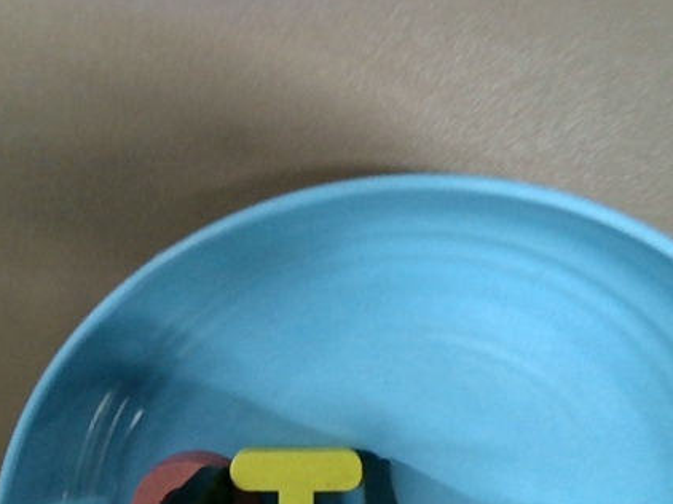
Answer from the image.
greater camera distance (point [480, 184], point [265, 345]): Point [265, 345].
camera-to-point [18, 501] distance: 13.8 centimeters.
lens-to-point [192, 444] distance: 15.3 centimeters.
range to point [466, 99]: 14.3 centimeters.
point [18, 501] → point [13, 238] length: 6.2 centimeters.
